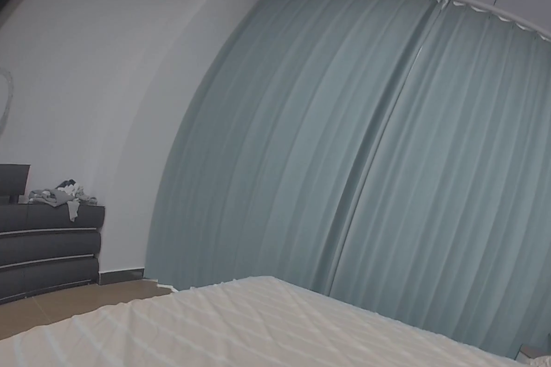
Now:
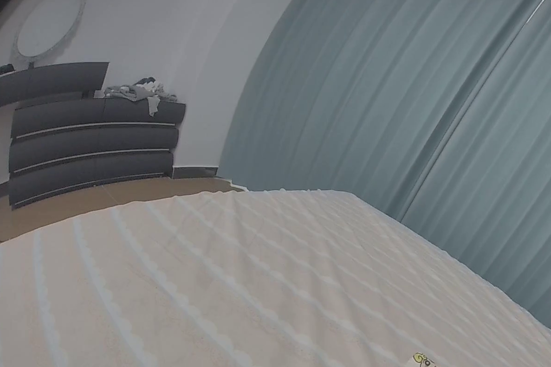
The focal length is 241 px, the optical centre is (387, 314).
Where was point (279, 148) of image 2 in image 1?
[199, 241]
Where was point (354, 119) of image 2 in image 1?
[265, 200]
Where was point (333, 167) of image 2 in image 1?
[253, 251]
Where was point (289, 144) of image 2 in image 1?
[208, 234]
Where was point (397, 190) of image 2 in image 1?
[319, 261]
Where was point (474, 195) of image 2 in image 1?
[395, 249]
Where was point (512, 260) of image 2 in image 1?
[449, 301]
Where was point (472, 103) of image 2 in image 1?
[373, 161]
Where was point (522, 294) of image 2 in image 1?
[469, 331]
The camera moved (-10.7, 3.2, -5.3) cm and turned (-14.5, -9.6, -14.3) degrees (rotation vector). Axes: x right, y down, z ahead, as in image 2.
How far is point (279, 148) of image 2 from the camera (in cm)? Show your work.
In image 1: (199, 241)
Lens distortion: too large to triangulate
Estimated depth ≈ 138.5 cm
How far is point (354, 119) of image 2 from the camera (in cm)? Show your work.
In image 1: (265, 200)
Lens distortion: too large to triangulate
Estimated depth ≈ 120.6 cm
